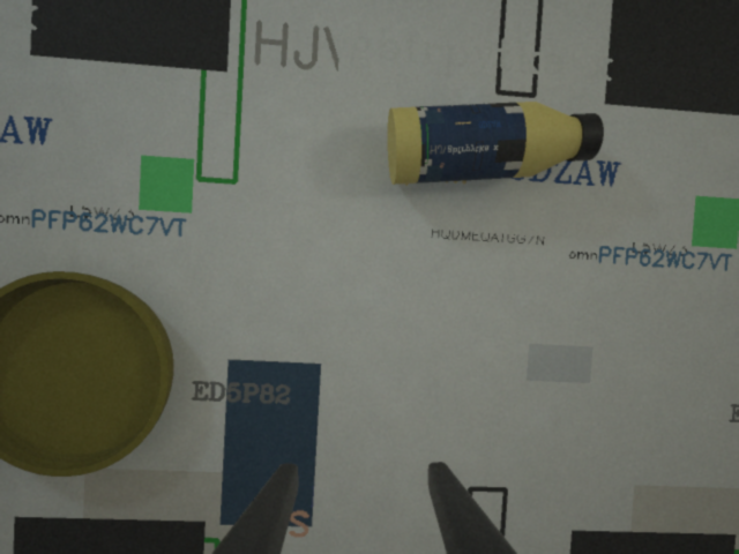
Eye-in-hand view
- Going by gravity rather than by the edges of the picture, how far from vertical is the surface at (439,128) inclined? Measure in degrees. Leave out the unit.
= 82
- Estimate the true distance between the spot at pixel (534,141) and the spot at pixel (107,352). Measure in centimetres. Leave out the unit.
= 31
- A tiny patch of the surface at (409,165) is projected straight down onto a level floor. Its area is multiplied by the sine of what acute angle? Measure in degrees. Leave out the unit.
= 46
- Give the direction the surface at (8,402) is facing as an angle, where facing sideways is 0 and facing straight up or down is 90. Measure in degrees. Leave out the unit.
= 90
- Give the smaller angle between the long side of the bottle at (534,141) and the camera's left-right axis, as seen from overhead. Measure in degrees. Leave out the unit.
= 4
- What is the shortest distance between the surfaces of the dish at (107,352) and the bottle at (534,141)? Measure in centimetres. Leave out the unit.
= 18
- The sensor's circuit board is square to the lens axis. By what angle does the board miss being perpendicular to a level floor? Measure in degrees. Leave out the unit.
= 86
